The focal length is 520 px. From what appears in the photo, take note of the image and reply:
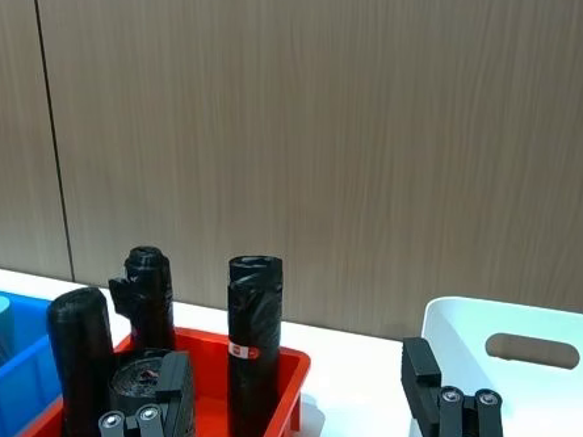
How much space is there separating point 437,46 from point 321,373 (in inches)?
14.09

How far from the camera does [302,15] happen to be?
52.6 cm

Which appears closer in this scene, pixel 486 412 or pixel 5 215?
pixel 486 412

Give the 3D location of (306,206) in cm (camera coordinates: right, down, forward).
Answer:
(1.7, -1.4, 59.7)

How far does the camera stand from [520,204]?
525 millimetres

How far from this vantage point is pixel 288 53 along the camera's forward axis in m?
0.54

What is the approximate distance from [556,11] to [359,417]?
41.6cm

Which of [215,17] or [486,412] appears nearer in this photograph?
[486,412]

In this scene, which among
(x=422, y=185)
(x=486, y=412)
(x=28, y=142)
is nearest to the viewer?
(x=486, y=412)

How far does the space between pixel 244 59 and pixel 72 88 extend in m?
0.24

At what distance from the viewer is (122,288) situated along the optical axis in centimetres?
44.1

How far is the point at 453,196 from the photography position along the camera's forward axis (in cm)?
54.3

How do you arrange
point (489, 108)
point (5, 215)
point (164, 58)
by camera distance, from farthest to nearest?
point (5, 215), point (164, 58), point (489, 108)

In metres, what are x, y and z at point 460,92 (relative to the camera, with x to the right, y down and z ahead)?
(0.166, -0.124, 0.506)

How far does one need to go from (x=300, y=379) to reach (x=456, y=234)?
23.8 cm

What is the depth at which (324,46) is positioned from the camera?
1.739ft

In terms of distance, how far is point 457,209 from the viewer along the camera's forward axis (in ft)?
1.79

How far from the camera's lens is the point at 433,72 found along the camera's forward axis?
50.7cm

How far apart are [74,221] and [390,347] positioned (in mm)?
448

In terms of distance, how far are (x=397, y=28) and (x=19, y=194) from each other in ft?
1.81

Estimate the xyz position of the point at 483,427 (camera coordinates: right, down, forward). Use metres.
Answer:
(0.047, 0.052, 0.129)

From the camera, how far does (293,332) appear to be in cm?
63.6

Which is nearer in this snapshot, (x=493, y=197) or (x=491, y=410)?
(x=491, y=410)
